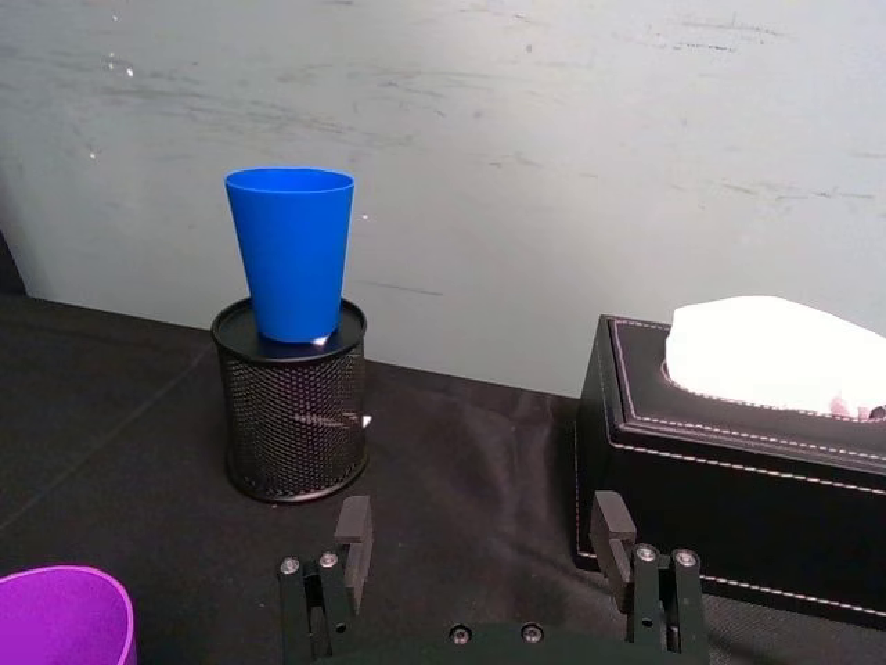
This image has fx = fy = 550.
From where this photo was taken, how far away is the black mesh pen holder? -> about 0.280 metres
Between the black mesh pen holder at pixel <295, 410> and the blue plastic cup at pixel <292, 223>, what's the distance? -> about 0.096 metres
